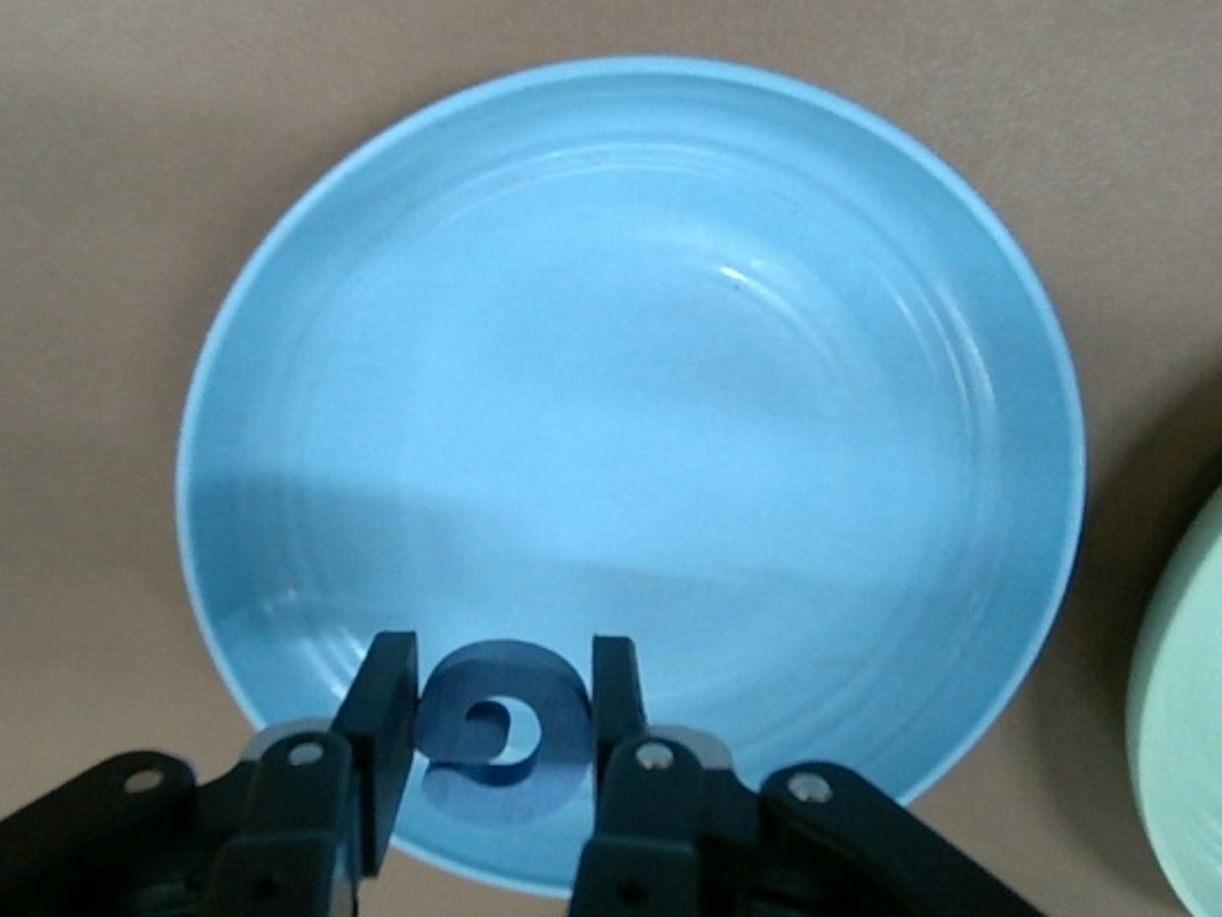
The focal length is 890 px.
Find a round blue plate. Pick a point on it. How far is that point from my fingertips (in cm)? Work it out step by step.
Where the fingertips would meet: pixel (502, 711), depth ≈ 16.4 cm
Round blue plate: pixel (651, 352), depth ≈ 20.7 cm
Ahead = object depth − fingertip depth = 20.7 − 16.4 = 4.3 cm
Right of the fingertips ≈ 3.2 cm
Down from the fingertips ≈ -6.7 cm
Distance = √(ahead² + right² + down²) = √(4.3² + 3.2² + (-6.7)²) = 8.6 cm
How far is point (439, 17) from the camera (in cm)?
19.0
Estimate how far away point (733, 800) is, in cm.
11.5
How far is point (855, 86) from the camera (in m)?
0.196
